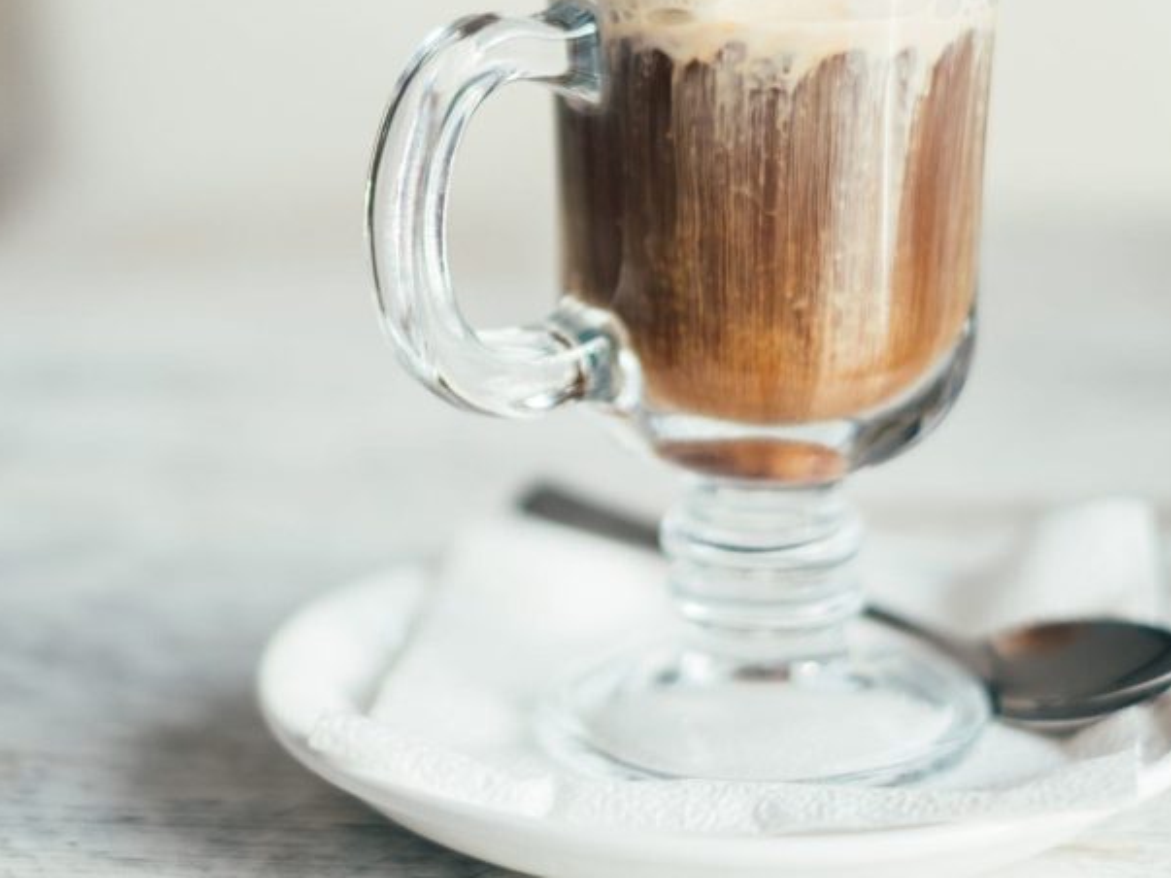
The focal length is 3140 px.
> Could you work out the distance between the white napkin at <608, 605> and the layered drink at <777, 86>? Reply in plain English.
They're about 12 cm apart.
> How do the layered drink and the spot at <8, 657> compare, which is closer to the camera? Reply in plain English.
The layered drink sits closer.
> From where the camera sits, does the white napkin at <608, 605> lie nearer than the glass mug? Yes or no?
no
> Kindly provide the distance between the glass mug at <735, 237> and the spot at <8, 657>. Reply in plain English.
Around 16 cm.
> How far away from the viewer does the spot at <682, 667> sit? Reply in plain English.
The depth is 51 cm.
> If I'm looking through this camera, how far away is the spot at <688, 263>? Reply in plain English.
It's 48 cm away.
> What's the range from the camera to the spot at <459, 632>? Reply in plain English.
Its depth is about 53 cm.
